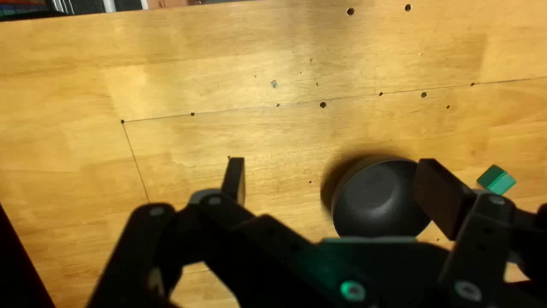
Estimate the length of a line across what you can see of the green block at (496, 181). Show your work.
Real span ≈ 4.6 cm
Opposite edges: (485, 172), (507, 190)
Apparent span = sqrt((507 - 485)^2 + (190 - 172)^2) = 28 px
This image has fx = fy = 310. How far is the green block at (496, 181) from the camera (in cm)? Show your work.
Depth = focal length * real span / apparent span = 310 * 4.6 / 28 = 50.9 cm
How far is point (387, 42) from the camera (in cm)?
45.4
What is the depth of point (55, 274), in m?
0.550
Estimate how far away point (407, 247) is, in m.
0.093
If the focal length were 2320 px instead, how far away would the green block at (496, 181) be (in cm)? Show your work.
Depth = focal length * real span / apparent span = 2320 * 4.6 / 28 = 381.1 cm
